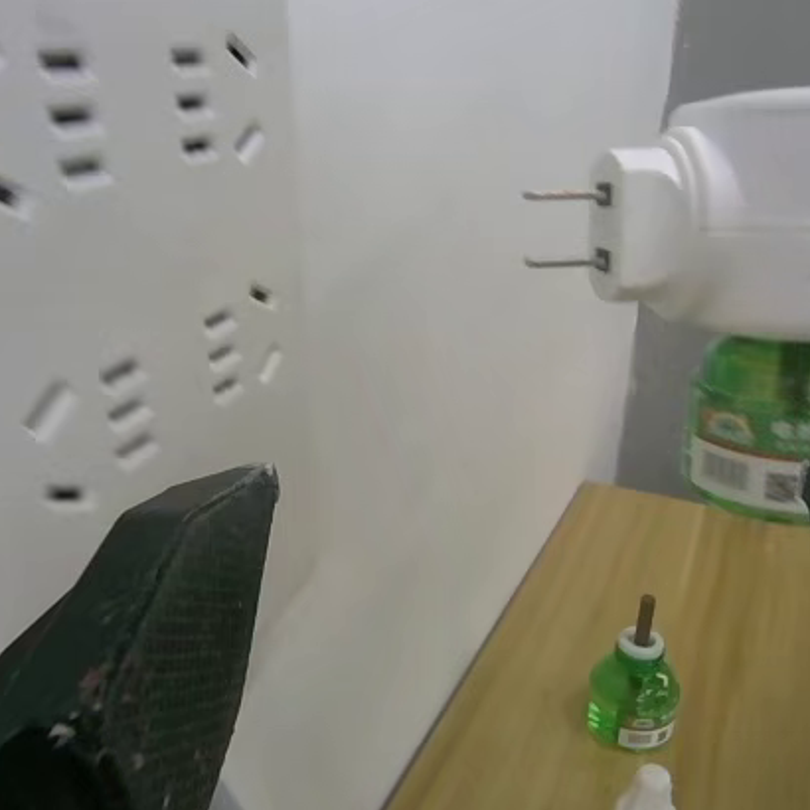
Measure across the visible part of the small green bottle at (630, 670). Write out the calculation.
Real span ≈ 3.7 cm
Edge pixels: (598, 664), (677, 680)
Span in pixels = √((677 − 598)² + (680 − 664)²) = 81 px
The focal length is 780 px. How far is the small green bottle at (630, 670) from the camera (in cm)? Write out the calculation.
Depth = focal length × real span ÷ span in pixels = 780 × 3.7 ÷ 81 = 35.6 cm
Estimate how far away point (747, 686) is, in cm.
40.8
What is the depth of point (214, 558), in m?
0.079
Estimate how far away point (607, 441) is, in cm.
66.8
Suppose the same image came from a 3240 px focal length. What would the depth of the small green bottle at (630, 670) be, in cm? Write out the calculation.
Depth = focal length × real span ÷ span in pixels = 3240 × 3.7 ÷ 81 = 148.0 cm
